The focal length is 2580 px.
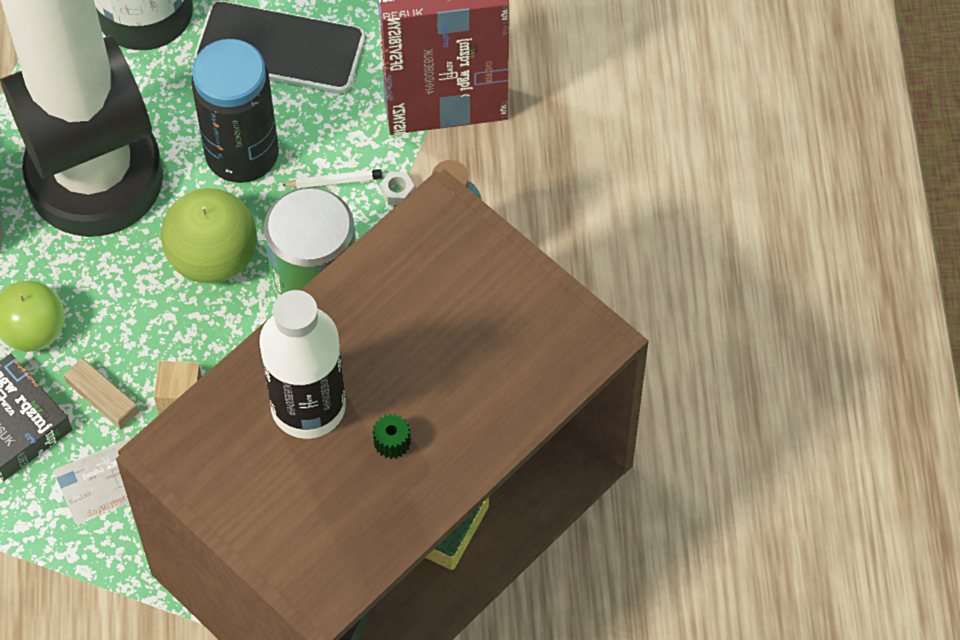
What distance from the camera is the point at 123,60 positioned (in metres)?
2.11

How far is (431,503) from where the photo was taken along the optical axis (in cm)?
186.1

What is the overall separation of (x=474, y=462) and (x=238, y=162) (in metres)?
0.46

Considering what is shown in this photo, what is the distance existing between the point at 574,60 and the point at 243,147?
32.0cm

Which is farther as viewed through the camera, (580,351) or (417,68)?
(417,68)

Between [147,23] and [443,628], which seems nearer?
[443,628]

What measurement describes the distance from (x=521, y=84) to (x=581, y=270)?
0.20 meters

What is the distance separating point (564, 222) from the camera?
7.319 ft

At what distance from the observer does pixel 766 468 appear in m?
2.12

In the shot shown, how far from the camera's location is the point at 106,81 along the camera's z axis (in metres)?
2.09

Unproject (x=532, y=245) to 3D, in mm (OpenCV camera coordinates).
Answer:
(40, -57, 1958)

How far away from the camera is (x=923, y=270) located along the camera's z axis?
2209 mm

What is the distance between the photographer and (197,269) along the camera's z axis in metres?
2.15

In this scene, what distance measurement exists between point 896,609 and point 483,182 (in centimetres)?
51.7

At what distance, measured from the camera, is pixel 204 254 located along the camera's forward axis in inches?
84.45

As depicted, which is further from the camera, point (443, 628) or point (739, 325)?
point (739, 325)

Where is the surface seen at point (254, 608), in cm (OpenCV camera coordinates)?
(-16.4, 21.0, 187.1)

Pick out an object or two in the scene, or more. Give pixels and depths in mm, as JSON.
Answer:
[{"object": "block", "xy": [101, 393], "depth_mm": 2135}, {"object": "bottle", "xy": [303, 367], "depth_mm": 1787}]
